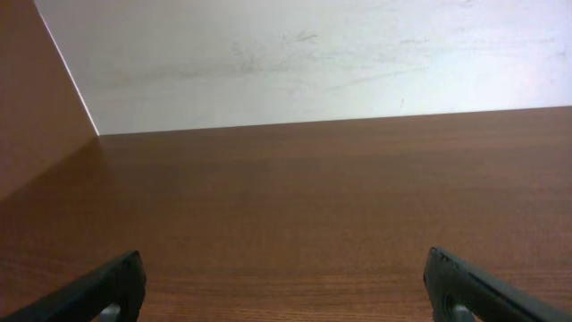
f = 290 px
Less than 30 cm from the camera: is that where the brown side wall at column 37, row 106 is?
nope
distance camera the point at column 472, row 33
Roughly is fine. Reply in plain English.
The estimated depth of the point at column 472, row 33 from the camera is 52 cm.
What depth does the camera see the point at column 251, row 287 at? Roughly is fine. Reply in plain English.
The z-distance from the camera to the point at column 251, row 287 is 29 cm.
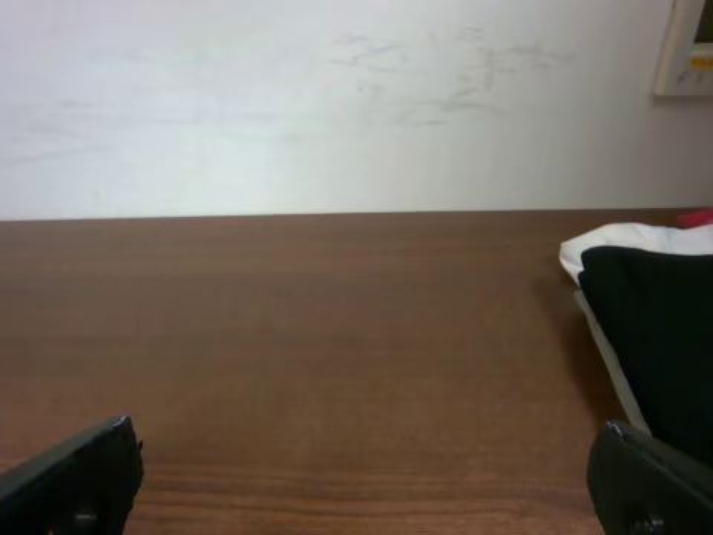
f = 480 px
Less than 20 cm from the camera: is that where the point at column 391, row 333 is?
nope
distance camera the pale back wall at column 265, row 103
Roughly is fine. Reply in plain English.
The estimated depth of the pale back wall at column 265, row 103 from the camera is 58 cm.
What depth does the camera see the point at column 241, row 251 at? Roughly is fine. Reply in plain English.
The z-distance from the camera to the point at column 241, row 251 is 55 cm.
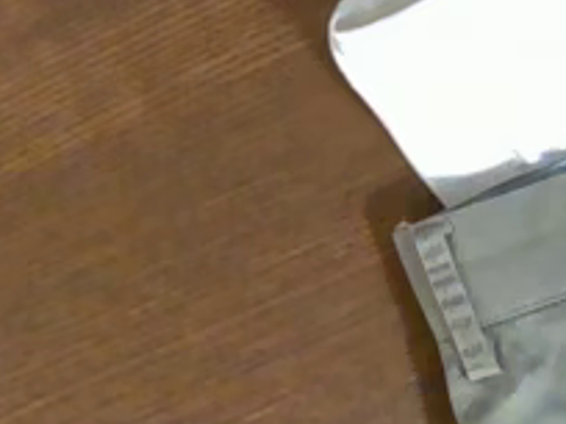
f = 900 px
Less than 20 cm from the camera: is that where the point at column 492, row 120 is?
nope
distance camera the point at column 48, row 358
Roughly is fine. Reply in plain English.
The estimated depth of the point at column 48, row 358 from the camera is 30 cm.
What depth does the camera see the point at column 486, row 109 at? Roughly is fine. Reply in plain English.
The z-distance from the camera to the point at column 486, row 109 is 29 cm.
